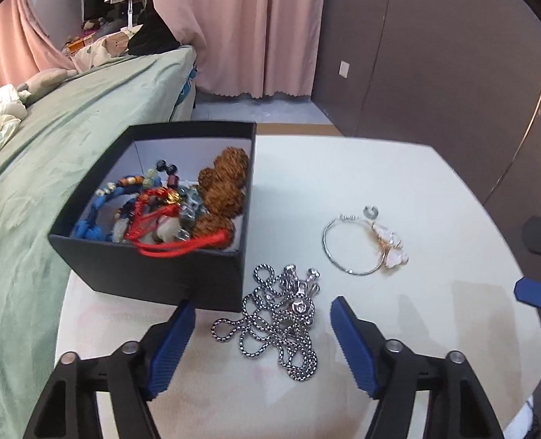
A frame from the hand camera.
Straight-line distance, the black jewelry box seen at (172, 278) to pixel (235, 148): 3 inches.
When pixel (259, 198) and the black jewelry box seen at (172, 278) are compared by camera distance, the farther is pixel (259, 198).
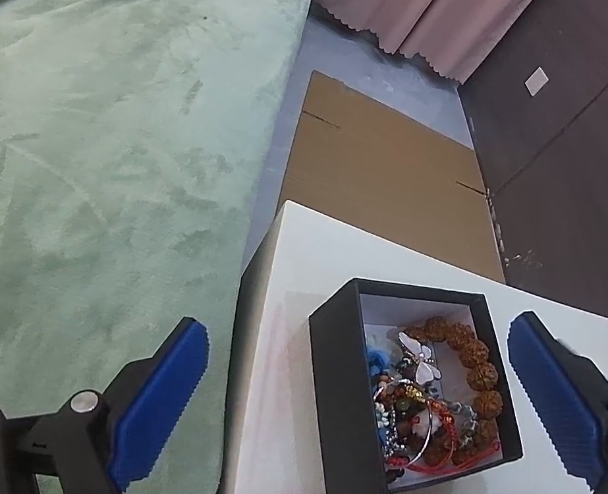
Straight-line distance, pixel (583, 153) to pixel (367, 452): 42 inches.
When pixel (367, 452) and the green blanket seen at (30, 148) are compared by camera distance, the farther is the green blanket seen at (30, 148).
